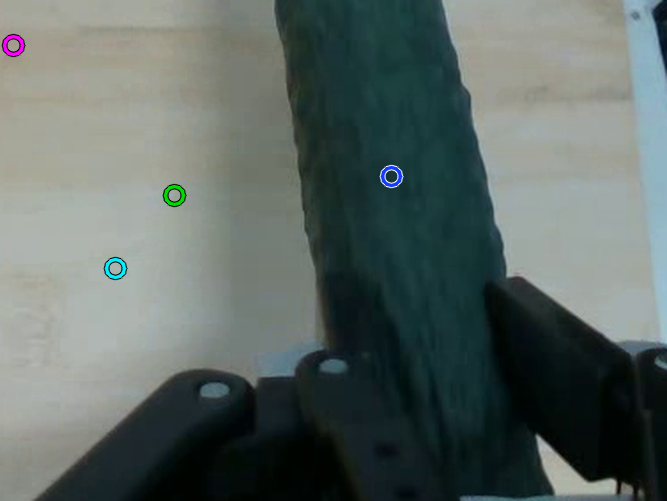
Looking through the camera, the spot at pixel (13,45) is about 27 cm away.
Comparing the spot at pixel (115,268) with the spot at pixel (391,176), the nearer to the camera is the spot at pixel (391,176).
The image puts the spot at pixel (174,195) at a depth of 26 cm.
